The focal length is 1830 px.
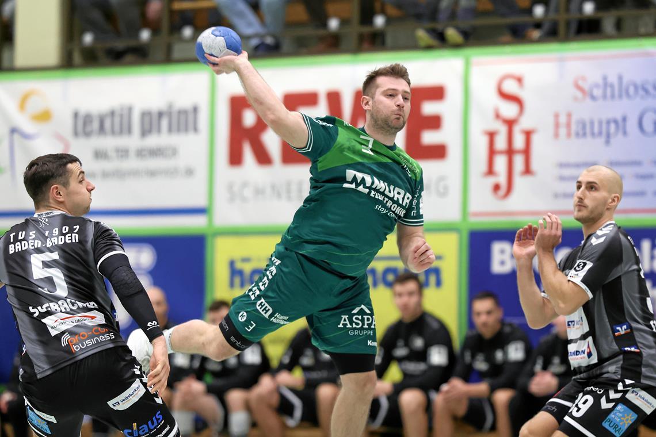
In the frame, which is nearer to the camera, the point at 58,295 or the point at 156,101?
the point at 58,295

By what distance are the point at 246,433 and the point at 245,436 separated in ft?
0.10

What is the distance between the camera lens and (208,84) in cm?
2123

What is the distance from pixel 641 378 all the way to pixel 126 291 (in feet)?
9.09

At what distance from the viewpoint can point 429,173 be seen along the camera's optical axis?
64.0 feet

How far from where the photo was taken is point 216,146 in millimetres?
21078

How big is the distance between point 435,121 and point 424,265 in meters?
8.68

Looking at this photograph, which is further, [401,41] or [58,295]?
[401,41]

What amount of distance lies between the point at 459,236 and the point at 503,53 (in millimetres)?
1983

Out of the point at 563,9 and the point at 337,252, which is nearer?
the point at 337,252

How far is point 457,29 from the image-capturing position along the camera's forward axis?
65.3 ft

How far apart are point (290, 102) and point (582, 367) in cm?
1094

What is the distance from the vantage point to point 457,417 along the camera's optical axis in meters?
16.9

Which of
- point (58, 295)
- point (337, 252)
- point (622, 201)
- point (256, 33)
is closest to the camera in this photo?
point (58, 295)

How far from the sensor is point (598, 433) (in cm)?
931

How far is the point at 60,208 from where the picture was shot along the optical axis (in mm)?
9297

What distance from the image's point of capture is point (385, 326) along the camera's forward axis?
19562 mm

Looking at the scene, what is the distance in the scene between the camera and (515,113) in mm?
19062

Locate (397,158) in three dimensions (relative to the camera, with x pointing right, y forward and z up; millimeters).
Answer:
(413, 10875, 358)

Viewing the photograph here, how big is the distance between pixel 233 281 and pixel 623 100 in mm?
4983

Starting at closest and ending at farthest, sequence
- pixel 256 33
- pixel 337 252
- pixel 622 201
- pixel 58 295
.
pixel 58 295 < pixel 337 252 < pixel 622 201 < pixel 256 33

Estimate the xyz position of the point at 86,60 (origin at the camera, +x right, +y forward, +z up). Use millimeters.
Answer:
(-3156, 23844, 2068)

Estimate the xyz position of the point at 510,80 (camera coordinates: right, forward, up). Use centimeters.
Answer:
(191, 1911, 144)
